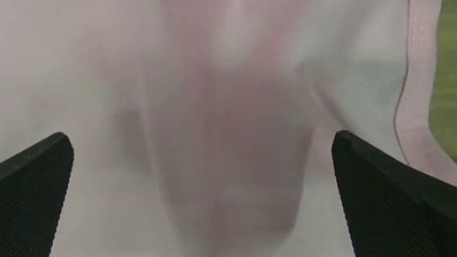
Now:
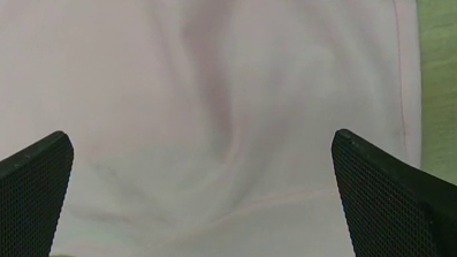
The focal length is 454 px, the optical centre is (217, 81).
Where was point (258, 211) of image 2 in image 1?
out of view
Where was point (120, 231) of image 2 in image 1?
out of view
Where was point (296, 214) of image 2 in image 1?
out of view
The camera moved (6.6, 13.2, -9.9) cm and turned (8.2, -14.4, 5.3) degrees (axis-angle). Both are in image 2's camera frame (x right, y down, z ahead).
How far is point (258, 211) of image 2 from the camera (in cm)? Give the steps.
Same point in image 1: out of view, so can't triangulate
Estimated depth ≈ 26.2 cm
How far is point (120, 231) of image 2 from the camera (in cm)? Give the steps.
Same point in image 1: out of view, so can't triangulate
Estimated depth ≈ 28.3 cm
